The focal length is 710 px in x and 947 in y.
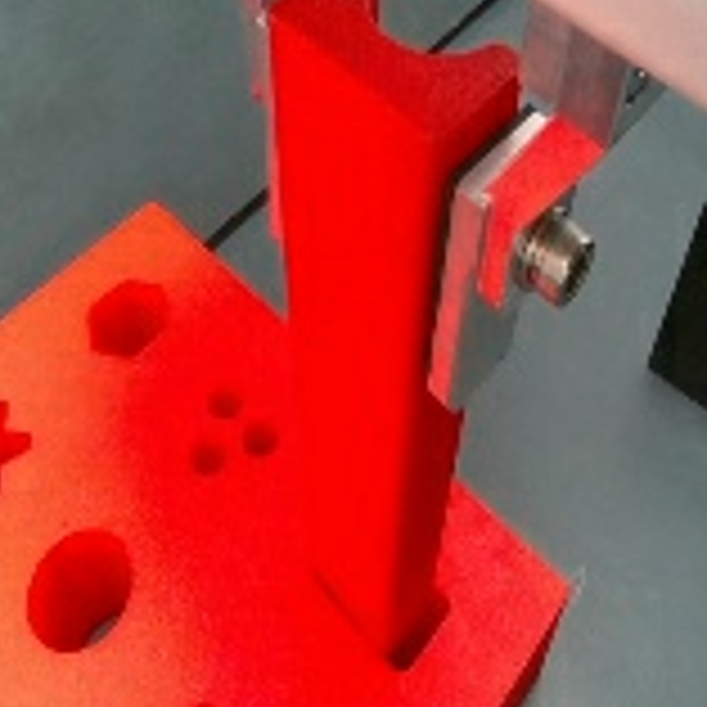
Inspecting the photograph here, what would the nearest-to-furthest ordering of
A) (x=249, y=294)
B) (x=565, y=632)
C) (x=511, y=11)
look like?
(x=565, y=632) < (x=249, y=294) < (x=511, y=11)

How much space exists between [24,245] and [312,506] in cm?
21.0

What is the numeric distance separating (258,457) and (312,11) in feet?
0.549

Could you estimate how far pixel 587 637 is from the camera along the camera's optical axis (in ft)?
0.907

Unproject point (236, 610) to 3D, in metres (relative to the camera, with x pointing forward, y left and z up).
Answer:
(0.229, 0.039, -0.064)

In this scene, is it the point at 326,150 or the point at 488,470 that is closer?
the point at 326,150

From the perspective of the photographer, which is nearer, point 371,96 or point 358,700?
point 371,96

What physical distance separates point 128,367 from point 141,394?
0.042 ft

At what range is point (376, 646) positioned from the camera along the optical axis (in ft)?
0.717

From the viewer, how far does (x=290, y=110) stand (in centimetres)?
13.6

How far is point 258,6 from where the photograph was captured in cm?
13.2

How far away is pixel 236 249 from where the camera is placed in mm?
394

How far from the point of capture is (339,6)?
5.09 inches

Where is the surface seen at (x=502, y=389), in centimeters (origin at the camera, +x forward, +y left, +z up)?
(34.2, -7.2, -1.4)

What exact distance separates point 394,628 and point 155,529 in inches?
3.61

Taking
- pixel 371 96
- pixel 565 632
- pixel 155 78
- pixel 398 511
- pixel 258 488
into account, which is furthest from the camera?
pixel 155 78

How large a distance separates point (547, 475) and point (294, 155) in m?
0.212

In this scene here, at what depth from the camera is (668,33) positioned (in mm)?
73

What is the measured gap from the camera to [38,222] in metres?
0.340

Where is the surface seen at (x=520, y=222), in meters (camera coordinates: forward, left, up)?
(0.108, -0.025, 0.015)

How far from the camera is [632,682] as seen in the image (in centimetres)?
26.6

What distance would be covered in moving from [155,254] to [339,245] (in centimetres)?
19.5
